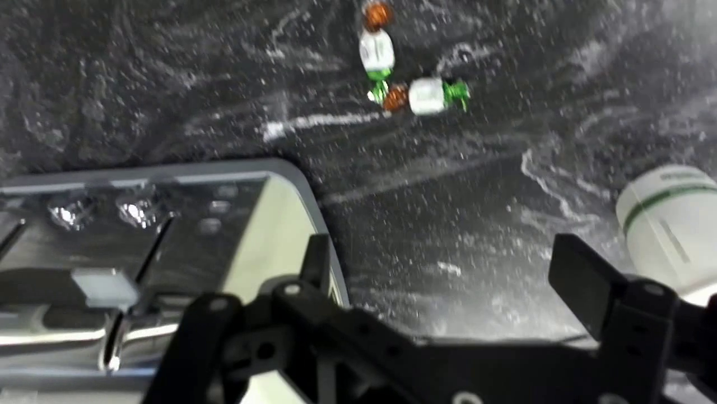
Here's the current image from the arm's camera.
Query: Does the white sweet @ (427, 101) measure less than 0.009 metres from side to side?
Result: no
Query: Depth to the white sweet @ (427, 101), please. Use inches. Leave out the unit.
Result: 10.6
